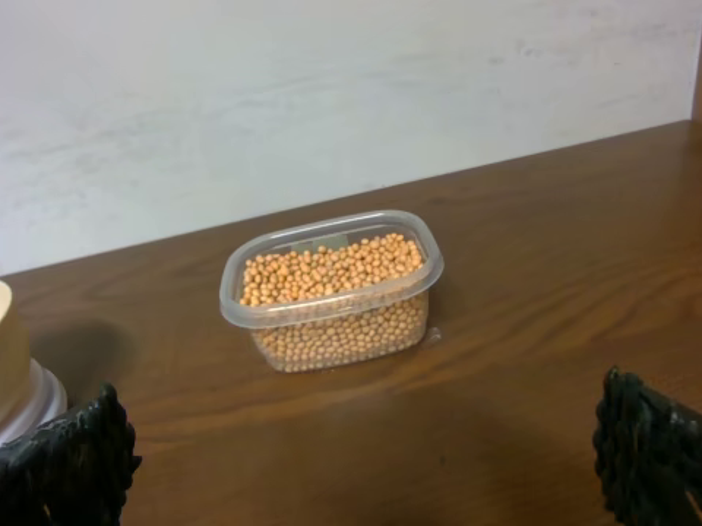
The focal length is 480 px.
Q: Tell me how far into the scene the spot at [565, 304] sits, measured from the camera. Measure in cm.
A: The camera is 36.9 centimetres from the spot at [565, 304].
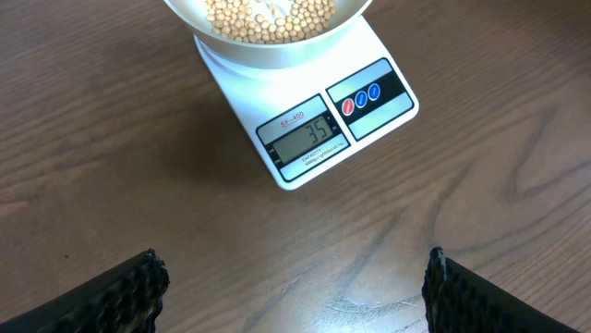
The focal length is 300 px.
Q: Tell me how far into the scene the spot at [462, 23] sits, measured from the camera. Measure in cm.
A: The camera is 32.1 centimetres from the spot at [462, 23].
